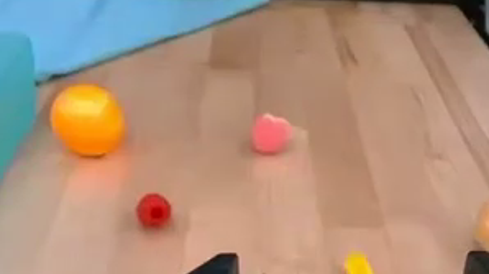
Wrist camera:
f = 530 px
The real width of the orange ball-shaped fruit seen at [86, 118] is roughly 5.8 cm.
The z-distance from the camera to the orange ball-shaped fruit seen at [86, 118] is 40.5 cm.
